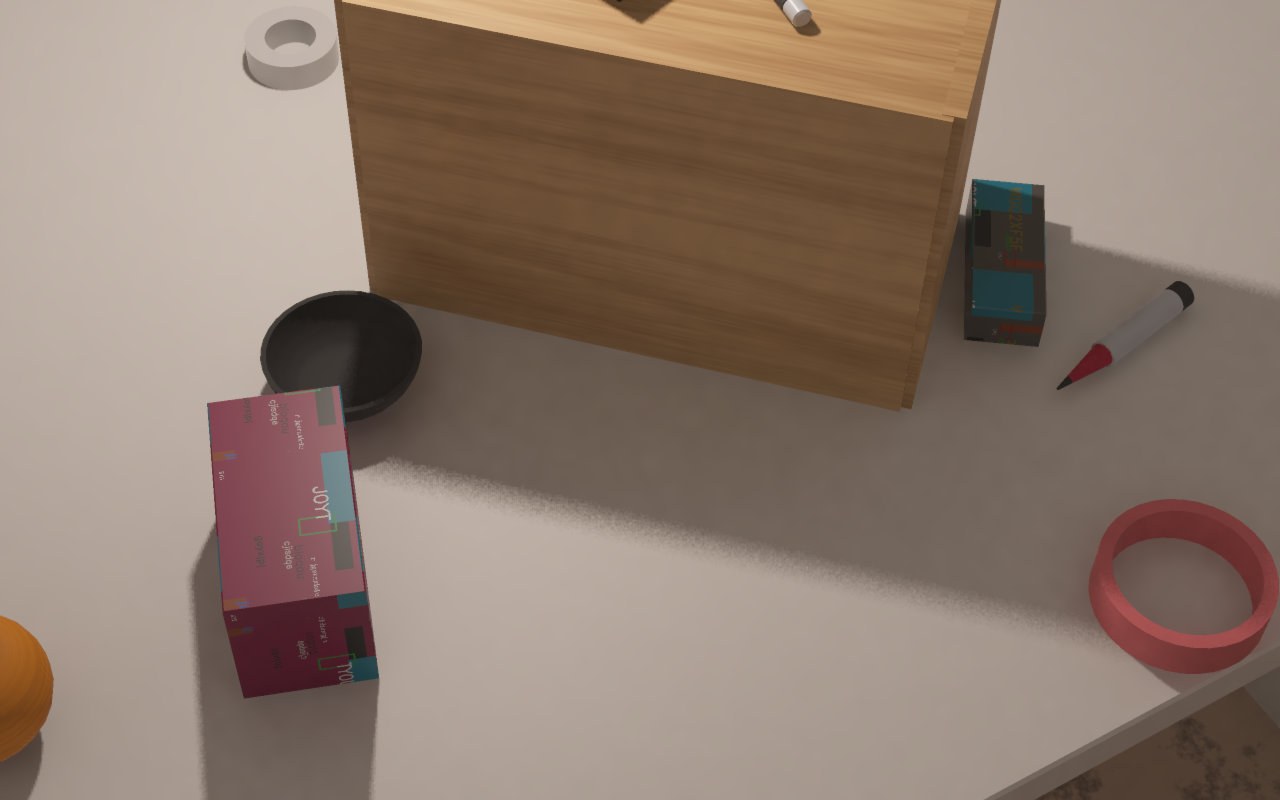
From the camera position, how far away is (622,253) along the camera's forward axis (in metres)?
1.102

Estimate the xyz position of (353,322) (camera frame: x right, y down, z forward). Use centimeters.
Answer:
(-15.9, -4.3, 115.4)

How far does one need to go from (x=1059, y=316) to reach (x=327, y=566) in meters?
0.458

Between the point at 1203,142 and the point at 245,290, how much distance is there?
588 mm

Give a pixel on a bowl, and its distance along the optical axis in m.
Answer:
(344, 350), 1.155 m

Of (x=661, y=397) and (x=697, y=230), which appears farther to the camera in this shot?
(x=661, y=397)

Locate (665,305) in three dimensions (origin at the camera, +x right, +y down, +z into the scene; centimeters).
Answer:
(1.4, -5.1, 112.5)

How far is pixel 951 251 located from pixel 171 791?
1.773 feet

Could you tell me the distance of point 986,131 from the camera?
128.1 cm

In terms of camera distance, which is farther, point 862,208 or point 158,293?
point 158,293

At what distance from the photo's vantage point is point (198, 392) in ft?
3.737

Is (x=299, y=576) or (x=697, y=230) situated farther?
(x=697, y=230)

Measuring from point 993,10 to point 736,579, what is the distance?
314 millimetres

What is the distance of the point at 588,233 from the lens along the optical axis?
109.7 cm

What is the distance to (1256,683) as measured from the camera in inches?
78.69

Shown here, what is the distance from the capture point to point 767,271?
1.083m

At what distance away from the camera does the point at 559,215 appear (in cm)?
109.3

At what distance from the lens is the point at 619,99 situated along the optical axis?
40.07 inches
